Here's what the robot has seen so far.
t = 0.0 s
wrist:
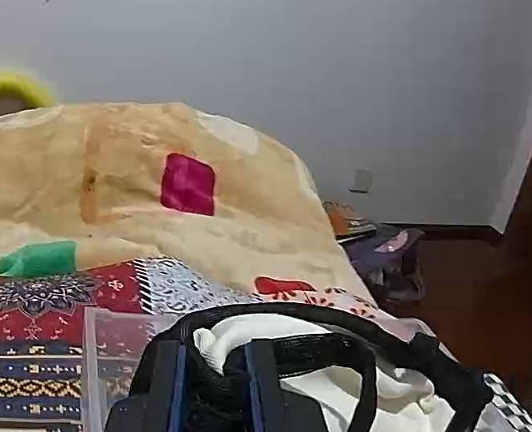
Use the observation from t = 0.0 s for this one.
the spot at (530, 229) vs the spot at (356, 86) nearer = the spot at (356, 86)
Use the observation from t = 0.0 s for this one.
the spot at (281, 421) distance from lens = 9cm
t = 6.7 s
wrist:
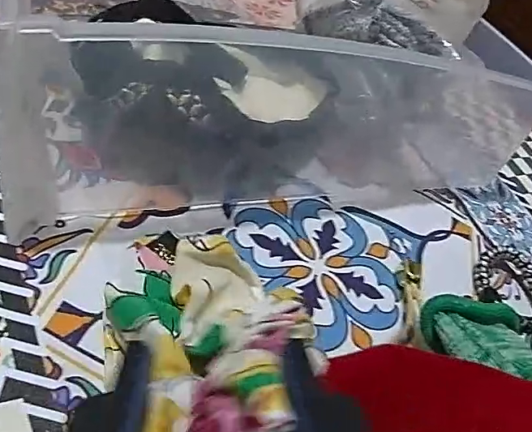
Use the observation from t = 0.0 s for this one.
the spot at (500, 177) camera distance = 218cm
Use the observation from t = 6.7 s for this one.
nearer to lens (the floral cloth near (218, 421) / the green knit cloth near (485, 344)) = the floral cloth
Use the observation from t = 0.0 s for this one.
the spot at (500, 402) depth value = 42cm
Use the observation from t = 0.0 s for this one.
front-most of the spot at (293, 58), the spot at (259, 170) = the spot at (259, 170)
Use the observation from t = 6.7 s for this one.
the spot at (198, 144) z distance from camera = 16cm
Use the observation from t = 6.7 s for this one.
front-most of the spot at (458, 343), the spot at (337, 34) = the spot at (458, 343)
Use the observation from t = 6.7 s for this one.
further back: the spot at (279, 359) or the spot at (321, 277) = the spot at (321, 277)
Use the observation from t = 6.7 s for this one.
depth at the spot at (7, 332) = 13cm
